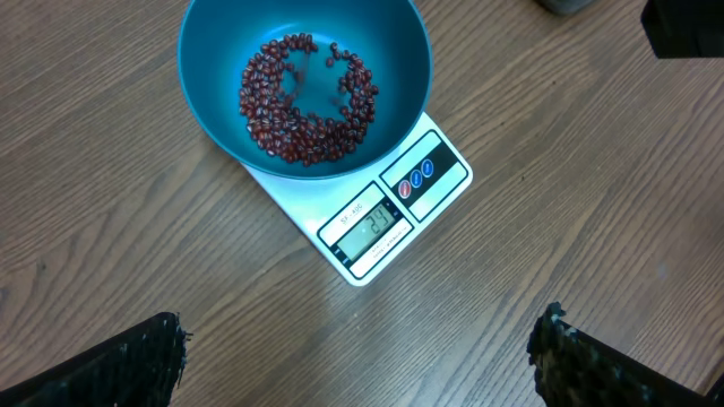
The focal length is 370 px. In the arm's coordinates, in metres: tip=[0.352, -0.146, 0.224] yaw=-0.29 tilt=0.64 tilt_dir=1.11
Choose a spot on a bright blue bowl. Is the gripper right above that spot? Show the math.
Bright blue bowl: at (376, 27)
Going straight down, the gripper lands at: (328, 288)
Gap right in the picture ≈ 0.031 m
Gap up in the picture ≈ 0.208 m
Picture right, in the arm's axes = (cos(yaw), sin(yaw)) = (cos(-0.29), sin(-0.29)) = (0.958, -0.286)
Picture up, in the arm's axes = (-sin(yaw), cos(yaw)) = (0.286, 0.958)
Move = gap right · picture right + gap up · picture up = 0.031 · (0.958, -0.286) + 0.208 · (0.286, 0.958) = (0.089, 0.190) m
Target = tip + move = (0.352, -0.146) + (0.089, 0.190) = (0.441, 0.044) m
Length of the move = √(0.089² + 0.190²) = 0.210 m
Lined up (within 0.02 m)? 0.210 ≥ 0.02, so no
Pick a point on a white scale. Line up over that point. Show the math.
White scale: at (360, 213)
Going straight down, the gripper lands at: (328, 288)
Gap right in the picture ≈ 0.025 m
Gap up in the picture ≈ 0.064 m
Picture right, in the arm's axes = (cos(yaw), sin(yaw)) = (cos(-0.29), sin(-0.29)) = (0.958, -0.286)
Picture up, in the arm's axes = (-sin(yaw), cos(yaw)) = (0.286, 0.958)
Move = gap right · picture right + gap up · picture up = 0.025 · (0.958, -0.286) + 0.064 · (0.286, 0.958) = (0.042, 0.054) m
Target = tip + move = (0.352, -0.146) + (0.042, 0.054) = (0.394, -0.092) m
Length of the move = √(0.042² + 0.054²) = 0.068 m
Lined up already (within 0.02 m)? 0.068 ≥ 0.02, so no
